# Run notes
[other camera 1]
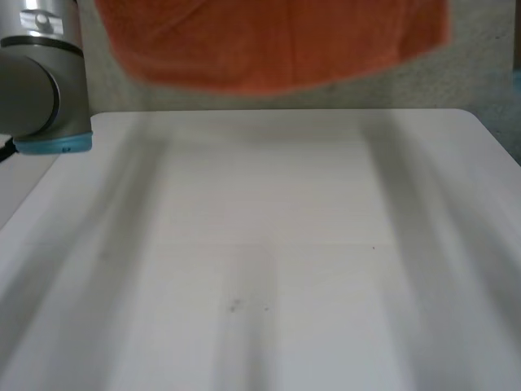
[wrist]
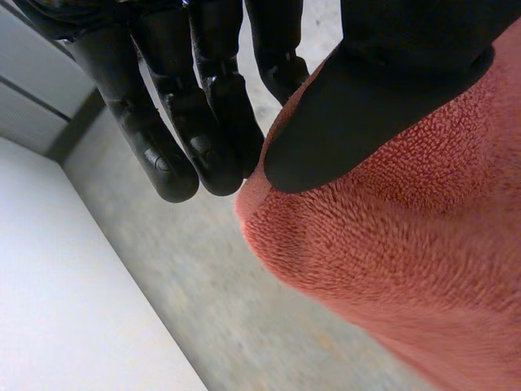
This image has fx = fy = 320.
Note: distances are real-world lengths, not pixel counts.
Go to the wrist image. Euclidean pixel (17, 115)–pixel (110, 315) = 68cm
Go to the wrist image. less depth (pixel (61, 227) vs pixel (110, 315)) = Pixel (110, 315)
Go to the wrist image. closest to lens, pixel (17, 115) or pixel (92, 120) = Pixel (17, 115)
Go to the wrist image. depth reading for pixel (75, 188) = 101cm
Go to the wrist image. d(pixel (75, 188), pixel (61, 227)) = 33cm
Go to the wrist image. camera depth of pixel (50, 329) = 48cm
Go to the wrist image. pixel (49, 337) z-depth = 47cm
